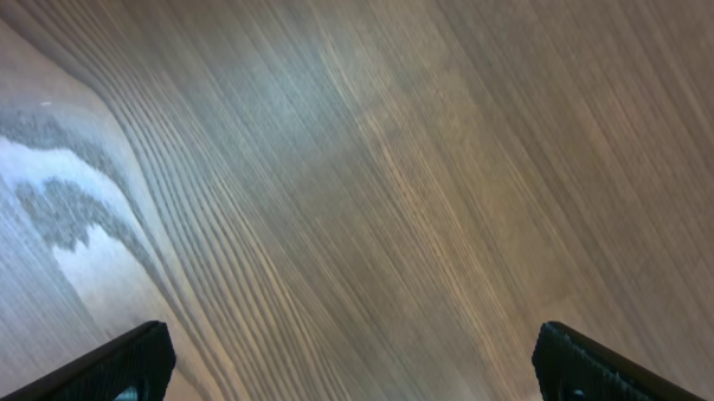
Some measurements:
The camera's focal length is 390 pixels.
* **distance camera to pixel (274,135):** 31.8 cm.
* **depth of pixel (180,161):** 31.2 cm.
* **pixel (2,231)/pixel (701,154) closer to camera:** Pixel (2,231).
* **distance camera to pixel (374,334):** 33.3 cm.
